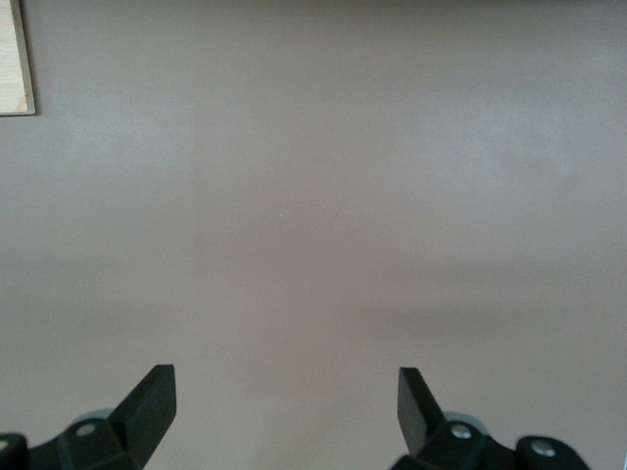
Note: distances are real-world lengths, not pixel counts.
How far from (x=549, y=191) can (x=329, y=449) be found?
549mm

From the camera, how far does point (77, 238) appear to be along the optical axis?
1.829 ft

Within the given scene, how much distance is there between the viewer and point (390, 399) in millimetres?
625

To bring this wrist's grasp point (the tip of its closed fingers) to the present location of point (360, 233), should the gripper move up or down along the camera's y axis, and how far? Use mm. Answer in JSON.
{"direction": "up", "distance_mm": 64}

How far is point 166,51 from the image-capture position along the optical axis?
52.3cm

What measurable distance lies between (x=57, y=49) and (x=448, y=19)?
1.790ft

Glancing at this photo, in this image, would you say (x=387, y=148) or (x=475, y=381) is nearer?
(x=387, y=148)

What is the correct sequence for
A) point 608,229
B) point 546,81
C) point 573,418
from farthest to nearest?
point 573,418
point 608,229
point 546,81

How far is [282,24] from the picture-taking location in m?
0.525

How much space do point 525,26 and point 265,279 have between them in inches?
20.84

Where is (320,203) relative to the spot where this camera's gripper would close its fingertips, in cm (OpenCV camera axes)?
(1.8, -11.0, 40.4)

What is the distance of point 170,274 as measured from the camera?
1.882ft

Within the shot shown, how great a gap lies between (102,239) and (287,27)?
1.336 ft

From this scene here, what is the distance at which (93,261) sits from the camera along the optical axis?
1.852 feet

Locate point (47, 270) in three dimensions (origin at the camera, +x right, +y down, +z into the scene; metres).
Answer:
(-0.402, 0.051, 0.563)

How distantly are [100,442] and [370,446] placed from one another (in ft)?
2.075

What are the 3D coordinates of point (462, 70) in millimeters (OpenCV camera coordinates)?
(213, -242, 546)

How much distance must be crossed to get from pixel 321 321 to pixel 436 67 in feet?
1.367

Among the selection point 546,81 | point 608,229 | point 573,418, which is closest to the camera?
point 546,81

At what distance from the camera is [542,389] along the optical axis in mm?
635

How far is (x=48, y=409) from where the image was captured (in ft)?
1.961

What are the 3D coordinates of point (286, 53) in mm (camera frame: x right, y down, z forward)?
(-41, -258, 531)

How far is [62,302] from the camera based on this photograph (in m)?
0.571

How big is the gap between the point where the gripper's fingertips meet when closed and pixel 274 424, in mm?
525

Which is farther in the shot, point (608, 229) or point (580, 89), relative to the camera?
point (608, 229)

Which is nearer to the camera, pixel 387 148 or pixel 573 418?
pixel 387 148

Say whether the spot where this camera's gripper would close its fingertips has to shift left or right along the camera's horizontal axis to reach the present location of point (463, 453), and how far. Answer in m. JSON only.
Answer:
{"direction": "right", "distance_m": 0.048}
